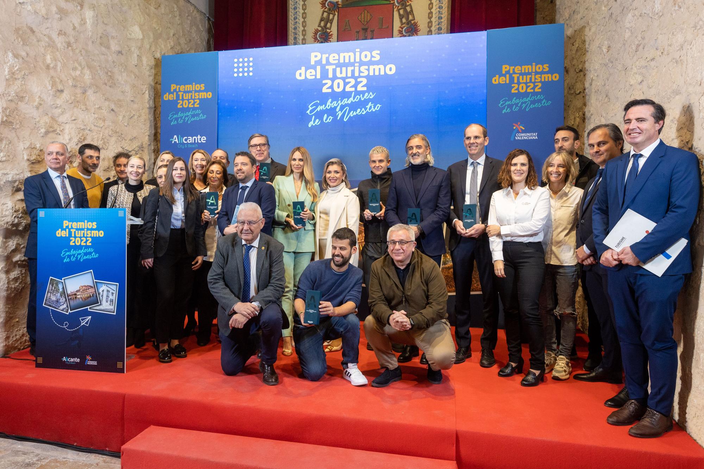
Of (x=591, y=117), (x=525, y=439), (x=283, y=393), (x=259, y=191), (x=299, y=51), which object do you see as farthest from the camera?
(x=299, y=51)

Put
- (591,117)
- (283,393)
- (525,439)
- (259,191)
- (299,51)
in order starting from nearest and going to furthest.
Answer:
(525,439)
(283,393)
(259,191)
(591,117)
(299,51)

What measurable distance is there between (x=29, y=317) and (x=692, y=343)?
4380 millimetres

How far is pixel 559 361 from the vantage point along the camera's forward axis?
10.3 ft

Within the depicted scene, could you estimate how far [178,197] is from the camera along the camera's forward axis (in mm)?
3537

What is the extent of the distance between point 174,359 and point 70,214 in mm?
1245

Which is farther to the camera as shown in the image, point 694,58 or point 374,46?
point 374,46

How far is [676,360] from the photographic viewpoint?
239 centimetres

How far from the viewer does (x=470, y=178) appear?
352 centimetres

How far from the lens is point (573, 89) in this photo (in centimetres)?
486

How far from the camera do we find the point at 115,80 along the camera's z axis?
5066 millimetres

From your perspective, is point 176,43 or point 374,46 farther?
point 176,43

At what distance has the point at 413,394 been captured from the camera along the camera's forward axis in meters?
2.80

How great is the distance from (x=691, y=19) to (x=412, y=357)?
2.66 meters

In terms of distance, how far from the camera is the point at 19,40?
3.84 metres

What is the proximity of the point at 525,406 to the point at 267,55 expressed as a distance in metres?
4.48

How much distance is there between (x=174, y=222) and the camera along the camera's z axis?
350cm

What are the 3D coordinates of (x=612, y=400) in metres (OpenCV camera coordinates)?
(1.47, 0.94, 2.68)

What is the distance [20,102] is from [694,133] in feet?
15.4

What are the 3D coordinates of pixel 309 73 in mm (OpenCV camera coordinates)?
(-477, -1802, 5297)

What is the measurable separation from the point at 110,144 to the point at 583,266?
4.61 m

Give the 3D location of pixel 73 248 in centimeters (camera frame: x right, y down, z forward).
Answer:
(-191, 10, 326)

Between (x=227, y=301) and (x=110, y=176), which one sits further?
(x=110, y=176)
